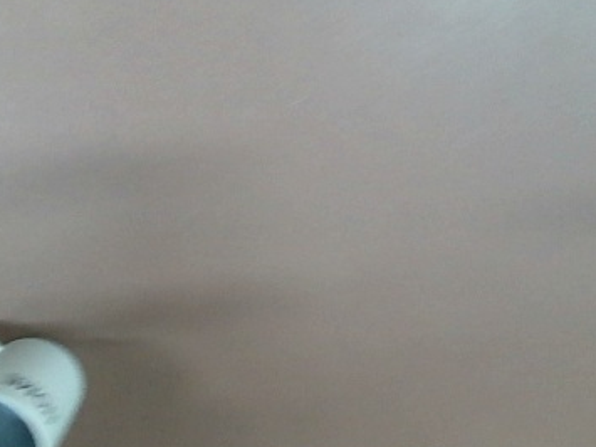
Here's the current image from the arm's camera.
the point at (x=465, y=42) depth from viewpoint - 0.454 m
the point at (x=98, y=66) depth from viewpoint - 0.452 m
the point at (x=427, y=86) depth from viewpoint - 0.461 m
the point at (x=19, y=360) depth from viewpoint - 0.461 m
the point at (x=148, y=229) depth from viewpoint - 0.482 m
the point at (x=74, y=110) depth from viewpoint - 0.459 m
